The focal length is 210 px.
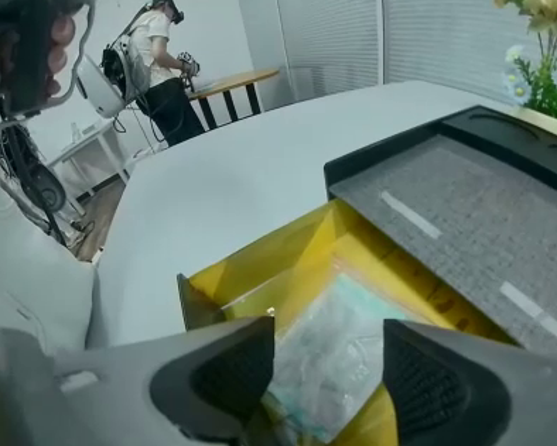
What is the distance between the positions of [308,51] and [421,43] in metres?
0.954

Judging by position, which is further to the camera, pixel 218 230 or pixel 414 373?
pixel 218 230

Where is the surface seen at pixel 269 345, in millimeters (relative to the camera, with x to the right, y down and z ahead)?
(-7, 65, 109)

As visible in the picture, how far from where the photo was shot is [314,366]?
4.81 inches

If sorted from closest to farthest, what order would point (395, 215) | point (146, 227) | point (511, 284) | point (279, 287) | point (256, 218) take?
point (511, 284) < point (395, 215) < point (279, 287) < point (256, 218) < point (146, 227)

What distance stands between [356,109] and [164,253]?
1.600 ft

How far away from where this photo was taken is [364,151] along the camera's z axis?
0.148m

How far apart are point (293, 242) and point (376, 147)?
100mm

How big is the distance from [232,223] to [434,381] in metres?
0.231

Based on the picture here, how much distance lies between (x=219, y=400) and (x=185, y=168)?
0.407 meters

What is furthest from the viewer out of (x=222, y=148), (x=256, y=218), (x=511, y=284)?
(x=222, y=148)

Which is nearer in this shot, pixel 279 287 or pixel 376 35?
pixel 279 287

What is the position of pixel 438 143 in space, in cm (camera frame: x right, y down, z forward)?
(15.1, -7.8, 15.9)

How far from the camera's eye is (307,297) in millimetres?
158

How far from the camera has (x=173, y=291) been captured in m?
0.202

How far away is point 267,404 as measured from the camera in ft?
0.372

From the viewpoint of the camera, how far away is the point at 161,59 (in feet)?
3.088

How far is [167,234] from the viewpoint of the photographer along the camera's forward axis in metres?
0.269

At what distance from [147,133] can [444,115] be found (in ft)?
10.136

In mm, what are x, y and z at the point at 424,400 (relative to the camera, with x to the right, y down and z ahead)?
(53, 73, 58)

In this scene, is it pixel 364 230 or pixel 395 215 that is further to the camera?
pixel 364 230

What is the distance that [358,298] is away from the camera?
14.5cm

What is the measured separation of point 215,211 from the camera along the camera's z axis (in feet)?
0.912
